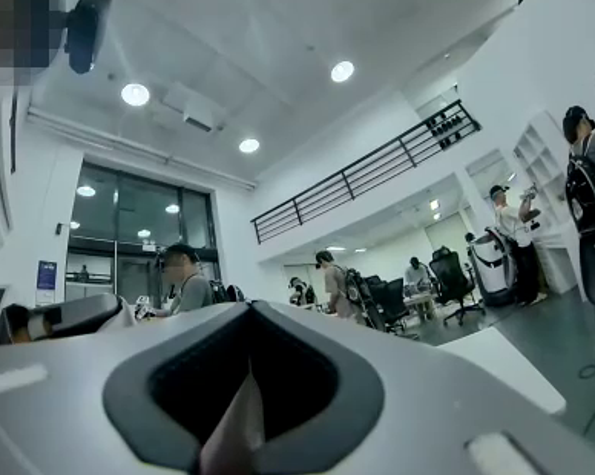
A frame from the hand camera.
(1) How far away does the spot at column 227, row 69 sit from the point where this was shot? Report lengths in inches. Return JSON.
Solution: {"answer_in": 162.2}
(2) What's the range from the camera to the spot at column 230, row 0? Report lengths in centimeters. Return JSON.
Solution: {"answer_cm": 275.6}
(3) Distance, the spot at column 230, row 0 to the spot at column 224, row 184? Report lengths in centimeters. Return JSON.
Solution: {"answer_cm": 470.0}
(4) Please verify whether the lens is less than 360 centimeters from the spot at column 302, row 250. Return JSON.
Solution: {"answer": false}
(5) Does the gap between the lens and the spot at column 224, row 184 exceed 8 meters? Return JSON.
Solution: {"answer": false}
